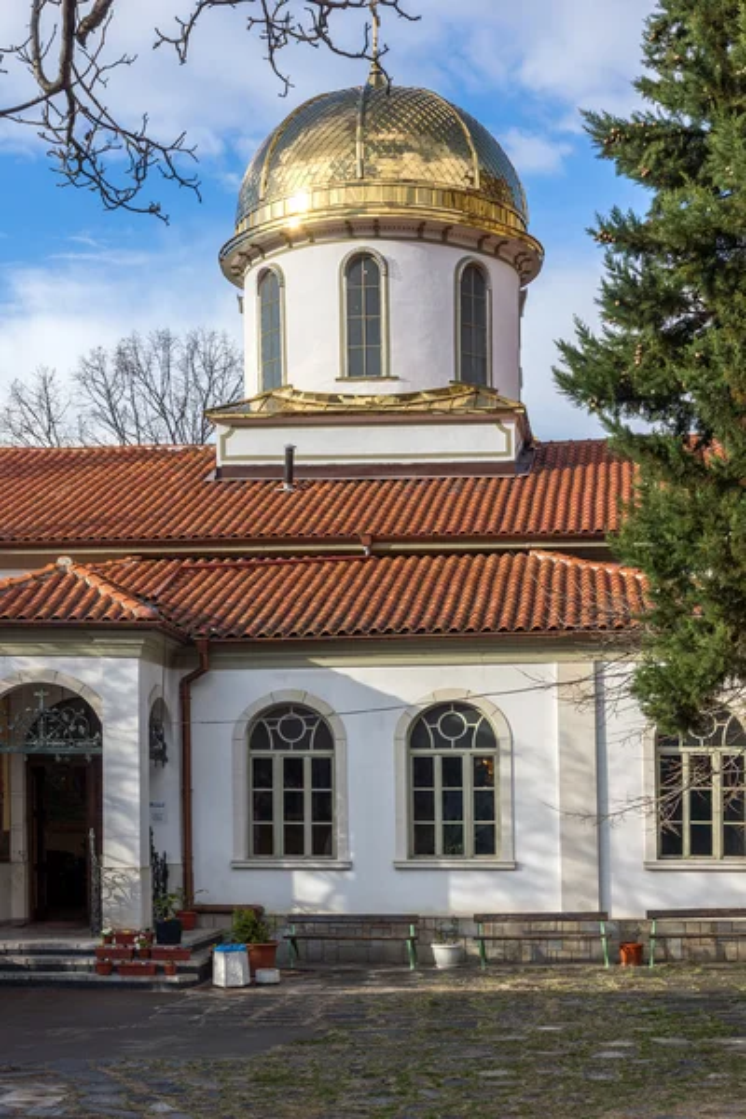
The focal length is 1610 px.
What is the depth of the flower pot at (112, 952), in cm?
1628.1
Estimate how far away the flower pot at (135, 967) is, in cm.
1615.6
